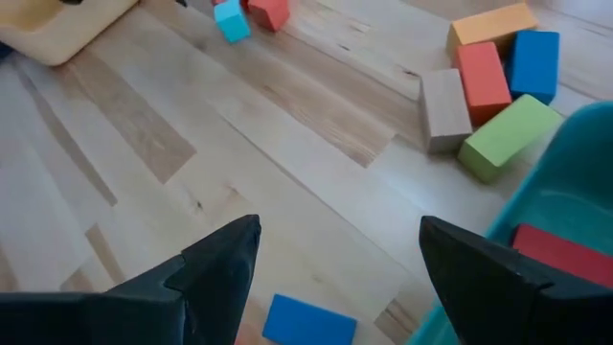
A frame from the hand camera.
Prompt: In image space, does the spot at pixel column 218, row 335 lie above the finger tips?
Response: No.

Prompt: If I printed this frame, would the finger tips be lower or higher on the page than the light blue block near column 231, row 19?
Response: The finger tips are lower in the frame.

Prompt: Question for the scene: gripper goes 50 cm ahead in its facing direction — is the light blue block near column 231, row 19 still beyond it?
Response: No.

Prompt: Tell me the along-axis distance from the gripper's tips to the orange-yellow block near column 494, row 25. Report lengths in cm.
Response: Along the gripper's pointing direction, the orange-yellow block near column 494, row 25 lies ahead of the fingertips by 18.9 cm.

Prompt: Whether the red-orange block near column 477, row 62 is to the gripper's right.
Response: Yes.

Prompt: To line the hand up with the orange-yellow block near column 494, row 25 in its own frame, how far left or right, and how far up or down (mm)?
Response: To center the orange-yellow block near column 494, row 25 on the tool axis, the gripper moves 143 mm to the right and 82 mm up.

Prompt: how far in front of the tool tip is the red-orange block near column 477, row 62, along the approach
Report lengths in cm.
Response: The gripper's remaining advance to be level with the red-orange block near column 477, row 62 is 16.6 cm.

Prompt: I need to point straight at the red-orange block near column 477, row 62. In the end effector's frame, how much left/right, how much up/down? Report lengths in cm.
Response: The sideways and vertical offset from the gripper's axis to the red-orange block near column 477, row 62 is 12.2 cm to the right and 5.3 cm up.

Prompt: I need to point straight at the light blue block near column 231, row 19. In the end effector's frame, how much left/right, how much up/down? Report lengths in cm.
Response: Aligning the claw with the light blue block near column 231, row 19 in the tool frame takes 10.0 cm to the left and 9.7 cm up.

